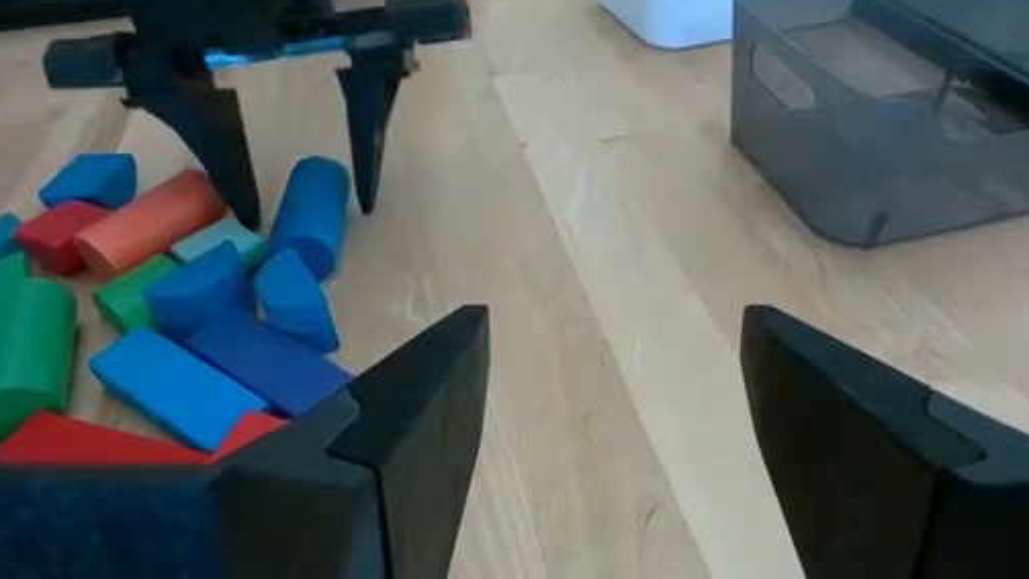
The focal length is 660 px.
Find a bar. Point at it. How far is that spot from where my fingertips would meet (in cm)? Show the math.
Where the fingertips would meet: at (615, 326), depth ≈ 10.9 cm
Bar: at (309, 211), depth ≈ 30.2 cm
Ahead = object depth - fingertip depth = 30.2 - 10.9 = 19.3 cm
Right of the fingertips ≈ -12.0 cm
Down from the fingertips ≈ -1.9 cm
Total distance = √(ahead² + right² + down²) = √(19.3² + (-12.0)² + (-1.9)²) = 22.8 cm
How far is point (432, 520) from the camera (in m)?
0.075
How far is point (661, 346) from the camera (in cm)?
27.1
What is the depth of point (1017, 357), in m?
0.263
